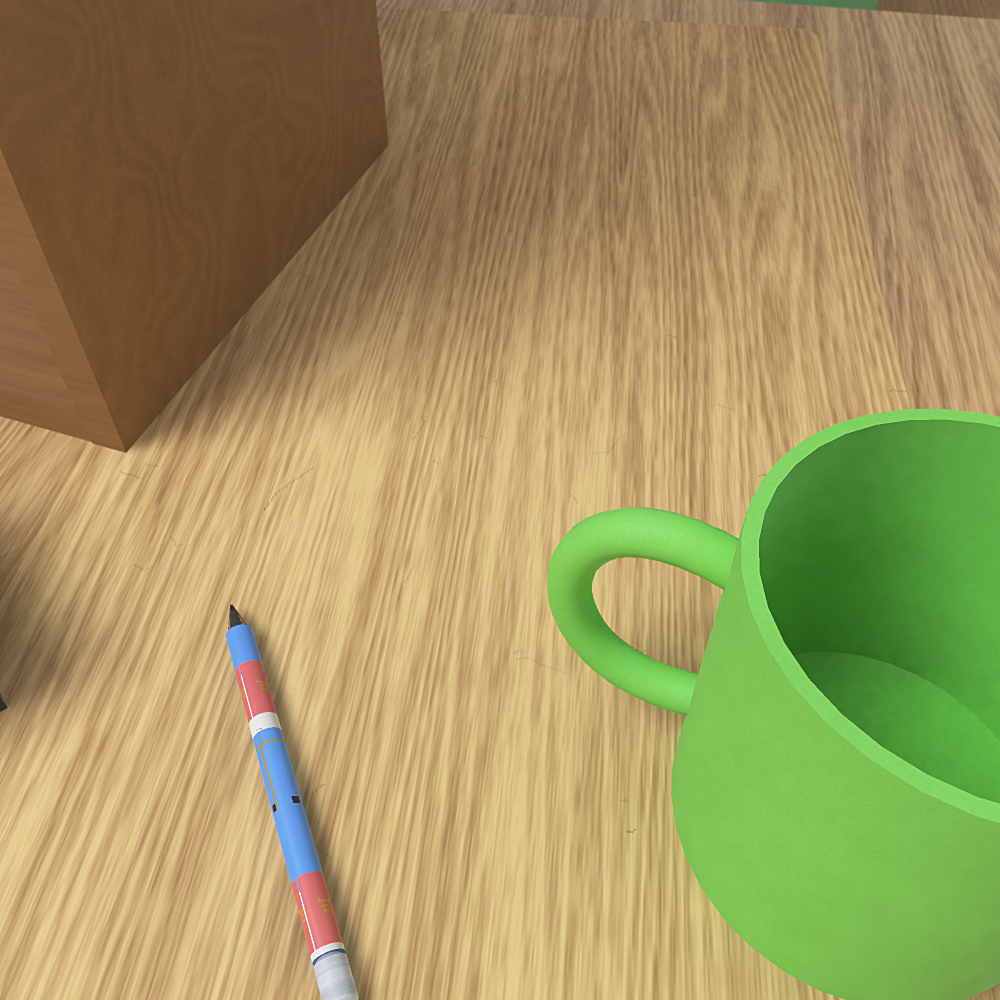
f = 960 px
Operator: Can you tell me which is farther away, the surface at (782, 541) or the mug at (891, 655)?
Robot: the mug at (891, 655)
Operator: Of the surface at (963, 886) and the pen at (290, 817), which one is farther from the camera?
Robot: the pen at (290, 817)
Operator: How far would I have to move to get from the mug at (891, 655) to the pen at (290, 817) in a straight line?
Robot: roughly 15 cm
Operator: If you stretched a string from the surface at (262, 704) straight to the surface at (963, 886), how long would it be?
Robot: roughly 16 cm
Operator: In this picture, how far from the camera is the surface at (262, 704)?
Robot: roughly 23 cm
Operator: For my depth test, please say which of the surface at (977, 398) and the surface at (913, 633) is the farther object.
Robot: the surface at (977, 398)
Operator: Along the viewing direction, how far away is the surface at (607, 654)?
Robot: roughly 22 cm
